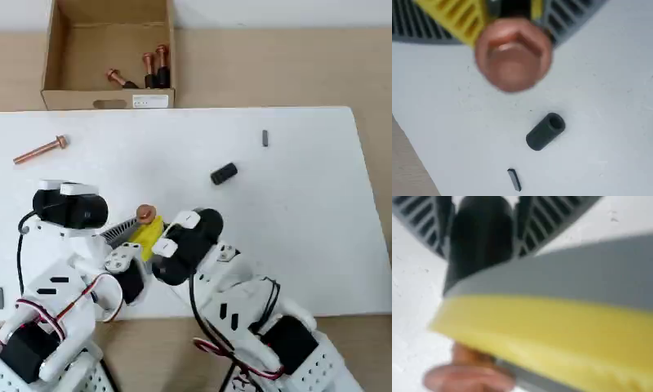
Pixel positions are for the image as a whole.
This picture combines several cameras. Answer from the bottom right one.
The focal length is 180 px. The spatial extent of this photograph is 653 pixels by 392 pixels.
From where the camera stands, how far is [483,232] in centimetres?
8.2

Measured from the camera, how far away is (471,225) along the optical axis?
0.273ft

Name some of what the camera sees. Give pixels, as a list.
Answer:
- black sleeve (479, 241)
